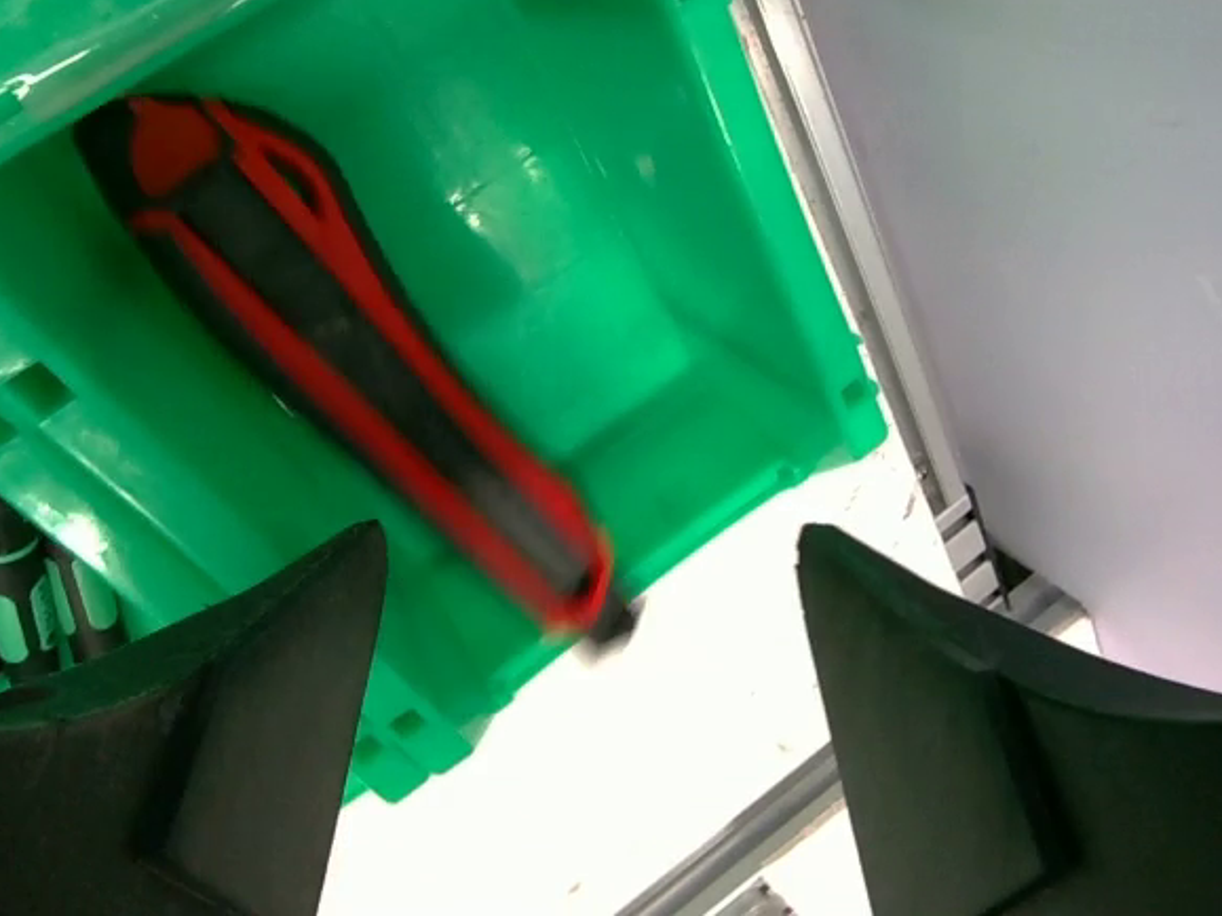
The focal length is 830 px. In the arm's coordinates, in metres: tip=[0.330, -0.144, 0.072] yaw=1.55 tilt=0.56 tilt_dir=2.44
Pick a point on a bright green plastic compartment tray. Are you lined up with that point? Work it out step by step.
Bright green plastic compartment tray: pixel (520, 77)
Where the gripper would land: (521, 453)
Offset right in the image ≈ 0.016 m
Offset up in the image ≈ 0.076 m
Image right, in the arm's axes = (cos(yaw), sin(yaw)) = (cos(1.55), sin(1.55)) = (0.021, 1.000)
Image up, in the arm's axes = (-sin(yaw), cos(yaw)) = (-1.000, 0.021)
Move = offset right × image right + offset up × image up = 0.016 × (0.021, 1.000) + 0.076 × (-1.000, 0.021) = (-0.076, 0.018) m
New position = tip + move = (0.330, -0.144) + (-0.076, 0.018) = (0.254, -0.126) m
Distance to move = √((-0.076)² + 0.018²) = 0.078 m
Lined up (within 0.02 m)? 0.078 ≥ 0.02, so no
